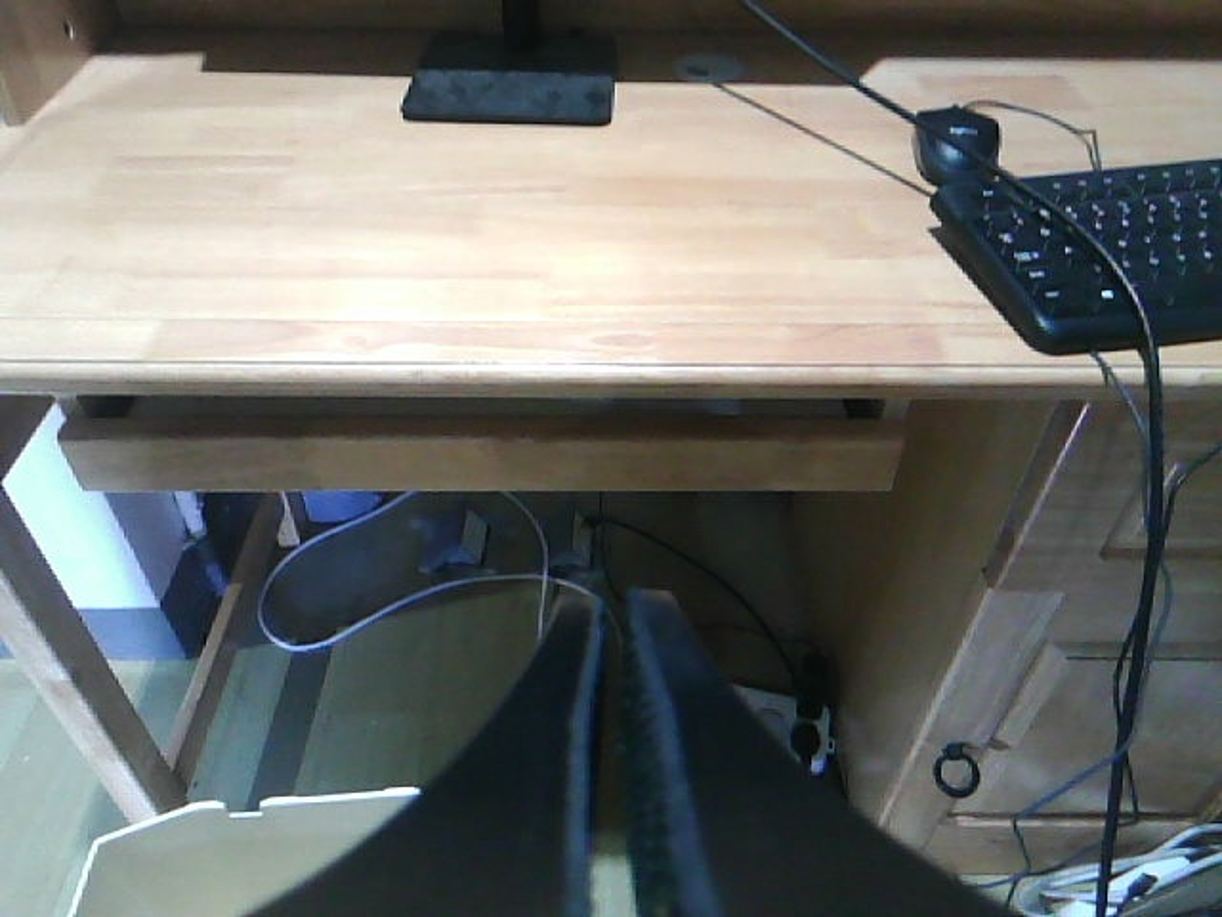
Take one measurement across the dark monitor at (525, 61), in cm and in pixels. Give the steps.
Physical span: about 16.9 cm
Edges: (422, 59), (614, 64)
Span in pixels = sqrt((614 - 422)^2 + (64 - 59)^2) = 192 px
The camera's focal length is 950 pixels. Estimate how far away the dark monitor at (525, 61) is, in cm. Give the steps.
Depth = focal length * physical span / span in pixels = 950 * 16.9 / 192 = 83.6 cm
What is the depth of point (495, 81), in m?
0.808
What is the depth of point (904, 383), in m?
0.563
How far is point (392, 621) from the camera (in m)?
1.333
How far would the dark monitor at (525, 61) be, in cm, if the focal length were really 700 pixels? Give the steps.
Depth = focal length * physical span / span in pixels = 700 * 16.9 / 192 = 61.6 cm
